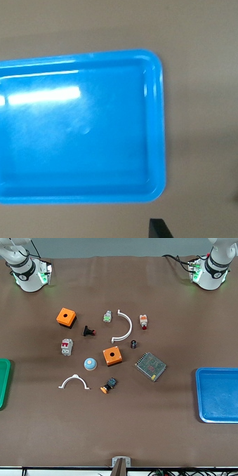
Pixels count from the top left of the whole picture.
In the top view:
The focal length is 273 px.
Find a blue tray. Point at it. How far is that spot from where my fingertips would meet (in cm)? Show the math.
Where the fingertips would meet: pixel (68, 233), depth: about 16.4 cm
Blue tray: pixel (69, 128), depth: about 50.6 cm
Ahead = object depth - fingertip depth = 50.6 - 16.4 = 34.2 cm
Right of the fingertips: about -1.9 cm
Down from the fingertips: about -6.7 cm
Straight-line distance = sqrt(ahead^2 + right^2 + down^2) = sqrt(34.2^2 + (-1.9)^2 + (-6.7)^2) = 34.9 cm
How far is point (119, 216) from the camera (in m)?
0.52
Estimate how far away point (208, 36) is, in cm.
46.1
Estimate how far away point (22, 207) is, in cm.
53.8
